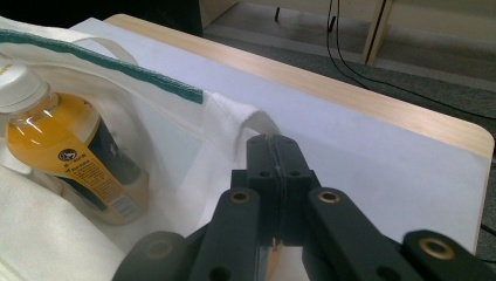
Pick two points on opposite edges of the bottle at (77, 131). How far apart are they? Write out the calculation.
Real span ≈ 5.6 cm
Endpoints: (48, 173), (94, 108)
Span in the image = √((94 - 48)² + (173 - 108)²) = 80 px
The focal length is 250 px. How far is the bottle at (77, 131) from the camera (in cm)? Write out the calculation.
Depth = focal length · real span / span in the image = 250 · 5.6 / 80 = 17.5 cm
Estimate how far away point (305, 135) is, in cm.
31.1
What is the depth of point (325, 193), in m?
0.07
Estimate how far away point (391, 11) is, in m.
1.21
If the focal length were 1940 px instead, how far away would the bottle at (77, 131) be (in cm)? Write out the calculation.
Depth = focal length · real span / span in the image = 1940 · 5.6 / 80 = 135.8 cm
